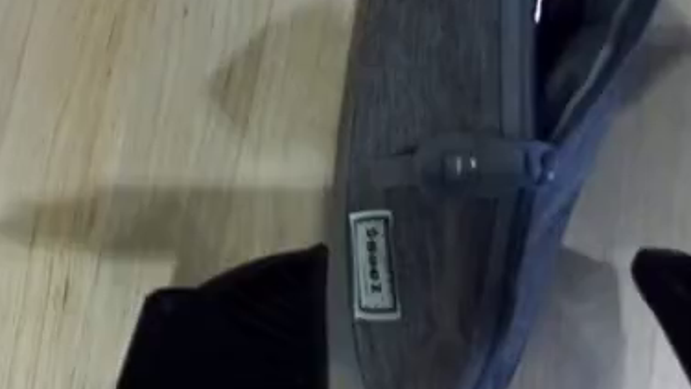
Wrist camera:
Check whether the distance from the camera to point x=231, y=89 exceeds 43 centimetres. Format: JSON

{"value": false}

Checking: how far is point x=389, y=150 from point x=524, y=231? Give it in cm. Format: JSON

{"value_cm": 4.6}

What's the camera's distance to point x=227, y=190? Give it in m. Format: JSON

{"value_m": 0.266}

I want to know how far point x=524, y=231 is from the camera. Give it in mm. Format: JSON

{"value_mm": 192}

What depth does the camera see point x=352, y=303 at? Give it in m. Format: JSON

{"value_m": 0.233}

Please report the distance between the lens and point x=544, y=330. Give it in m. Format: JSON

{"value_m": 0.274}

